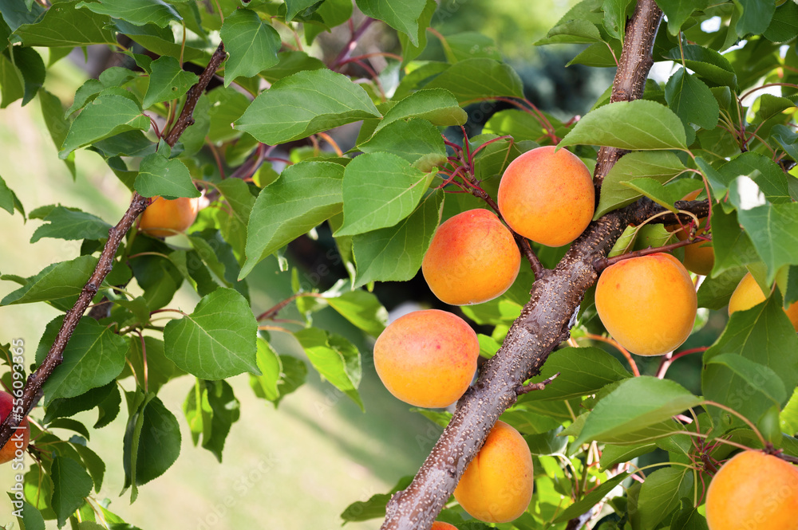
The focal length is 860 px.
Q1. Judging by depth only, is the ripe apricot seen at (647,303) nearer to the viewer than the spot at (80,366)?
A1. yes

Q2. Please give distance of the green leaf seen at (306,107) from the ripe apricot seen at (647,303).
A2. 180 millimetres

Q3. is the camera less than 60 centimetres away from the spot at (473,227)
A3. yes

